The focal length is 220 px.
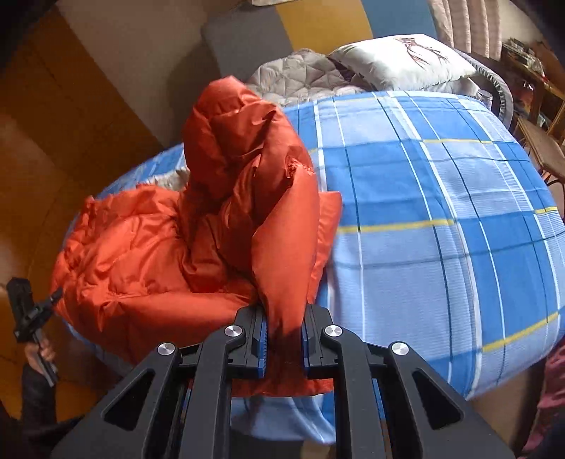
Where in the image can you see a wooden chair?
[540, 141]

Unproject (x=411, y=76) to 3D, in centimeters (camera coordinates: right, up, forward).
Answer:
(39.3, 48.6, 44.1)

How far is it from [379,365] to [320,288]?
166mm

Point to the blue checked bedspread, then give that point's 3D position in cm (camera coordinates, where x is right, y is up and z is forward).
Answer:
(441, 219), at (19.4, 2.1, 21.5)

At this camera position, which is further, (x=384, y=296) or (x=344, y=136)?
(x=344, y=136)

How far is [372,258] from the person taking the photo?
0.740 feet

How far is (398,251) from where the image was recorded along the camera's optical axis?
218mm

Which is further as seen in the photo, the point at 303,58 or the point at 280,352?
the point at 303,58

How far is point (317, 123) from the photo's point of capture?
371mm

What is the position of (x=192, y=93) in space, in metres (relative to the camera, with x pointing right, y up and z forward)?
(-0.615, 0.981, 1.164)

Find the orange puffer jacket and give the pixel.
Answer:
(198, 232)

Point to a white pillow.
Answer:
(405,59)

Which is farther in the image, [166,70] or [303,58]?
[166,70]

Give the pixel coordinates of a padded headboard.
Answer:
(317,25)

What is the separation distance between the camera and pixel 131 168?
1.27m

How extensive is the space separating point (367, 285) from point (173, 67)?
5.257ft

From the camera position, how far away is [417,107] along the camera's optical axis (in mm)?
318

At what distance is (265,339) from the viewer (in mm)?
77

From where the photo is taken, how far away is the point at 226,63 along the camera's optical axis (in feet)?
2.53

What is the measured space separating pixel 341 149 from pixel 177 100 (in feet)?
4.88

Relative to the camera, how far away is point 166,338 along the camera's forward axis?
127mm

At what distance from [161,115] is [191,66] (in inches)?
19.59
